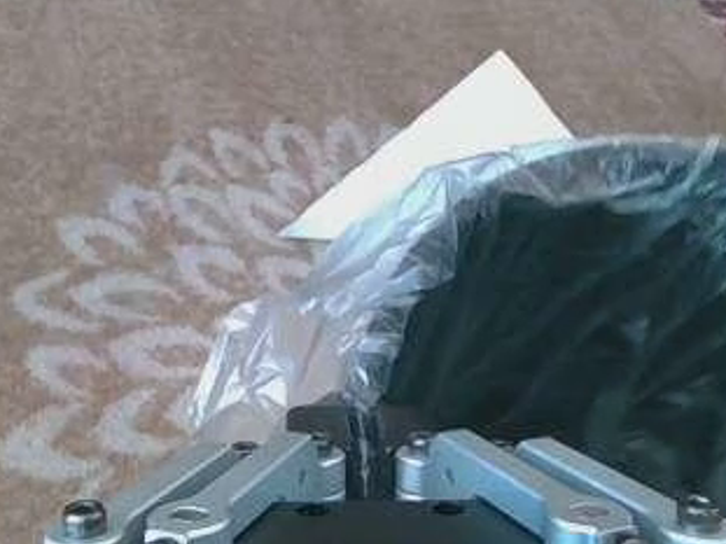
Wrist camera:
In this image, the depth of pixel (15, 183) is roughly 0.575 m.
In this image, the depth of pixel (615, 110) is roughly 0.788 m.
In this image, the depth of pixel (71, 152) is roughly 0.604 m.
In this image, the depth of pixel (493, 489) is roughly 0.153 m.
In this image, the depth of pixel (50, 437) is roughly 0.473 m.
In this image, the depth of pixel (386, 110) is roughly 0.713 m.
